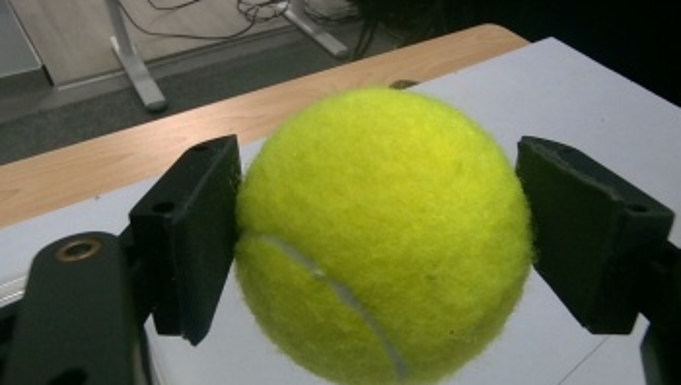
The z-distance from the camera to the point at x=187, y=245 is 3.1 in.
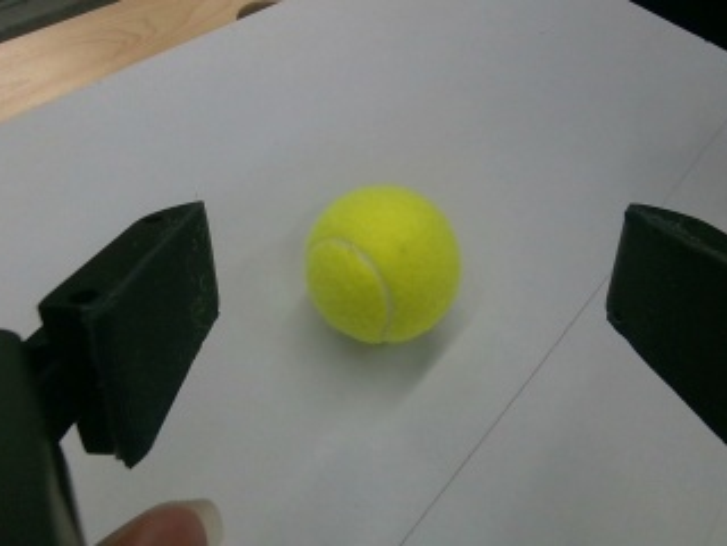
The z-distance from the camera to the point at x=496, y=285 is 9.9 in.
